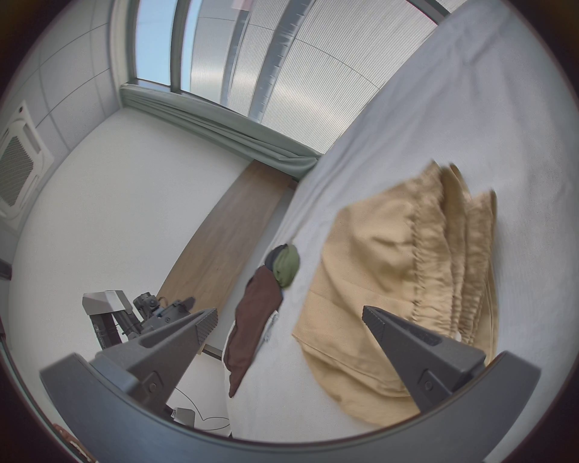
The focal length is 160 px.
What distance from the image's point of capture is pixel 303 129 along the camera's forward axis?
1.04m

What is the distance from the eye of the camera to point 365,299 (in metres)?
0.14

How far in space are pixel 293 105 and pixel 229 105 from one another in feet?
1.81

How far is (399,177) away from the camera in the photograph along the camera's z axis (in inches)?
8.31

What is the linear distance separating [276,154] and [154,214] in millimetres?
1022

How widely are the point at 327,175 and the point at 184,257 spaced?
93.9 cm

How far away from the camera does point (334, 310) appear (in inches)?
6.70

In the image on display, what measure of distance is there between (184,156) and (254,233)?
0.93 metres

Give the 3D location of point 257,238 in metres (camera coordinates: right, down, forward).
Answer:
(-0.218, 0.049, 1.074)

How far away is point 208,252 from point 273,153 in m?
0.88

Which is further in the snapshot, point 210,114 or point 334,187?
point 210,114

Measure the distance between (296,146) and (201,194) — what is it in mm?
812

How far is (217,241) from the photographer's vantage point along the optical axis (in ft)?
3.18

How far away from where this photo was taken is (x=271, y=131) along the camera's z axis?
3.502 feet

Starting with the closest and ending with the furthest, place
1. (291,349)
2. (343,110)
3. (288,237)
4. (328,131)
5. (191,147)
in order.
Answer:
1. (291,349)
2. (288,237)
3. (343,110)
4. (328,131)
5. (191,147)

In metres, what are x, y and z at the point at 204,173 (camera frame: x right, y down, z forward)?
(-0.686, -0.478, 1.135)

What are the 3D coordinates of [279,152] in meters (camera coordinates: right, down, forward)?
(-0.077, -0.632, 1.166)

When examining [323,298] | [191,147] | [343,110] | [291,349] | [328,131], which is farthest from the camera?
[191,147]

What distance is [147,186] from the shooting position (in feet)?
3.03

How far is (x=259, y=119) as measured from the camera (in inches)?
41.96

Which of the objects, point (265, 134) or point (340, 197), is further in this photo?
point (265, 134)

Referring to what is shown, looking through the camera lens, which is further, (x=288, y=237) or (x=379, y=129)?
(x=288, y=237)

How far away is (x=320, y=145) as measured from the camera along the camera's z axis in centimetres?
111.2
